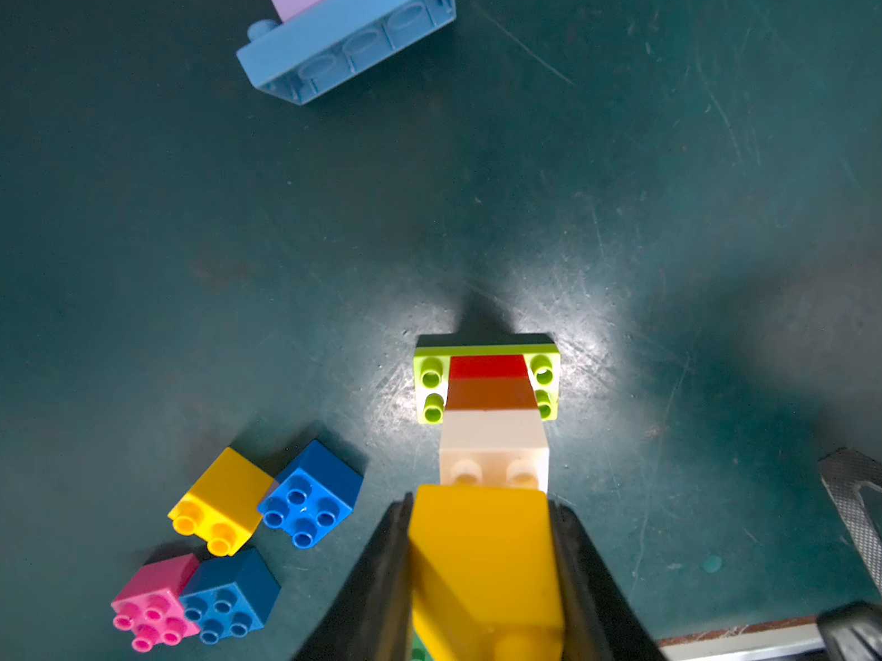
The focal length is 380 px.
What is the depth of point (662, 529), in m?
0.200
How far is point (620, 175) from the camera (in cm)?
14.5
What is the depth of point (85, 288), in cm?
15.4
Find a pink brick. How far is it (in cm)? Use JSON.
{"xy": [147, 606], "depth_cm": 18.2}
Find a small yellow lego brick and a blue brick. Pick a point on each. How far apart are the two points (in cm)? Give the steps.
Small yellow lego brick: pixel (217, 515), depth ≈ 15.9 cm
Blue brick: pixel (311, 501), depth ≈ 16.9 cm
Gap in the image plane ≈ 3.5 cm
Depth gap = 16.9 - 15.9 = 1.0 cm
Straight-line distance = √(gap in the image plane² + depth gap²) = √(3.5² + 1.0²) = 3.6 cm
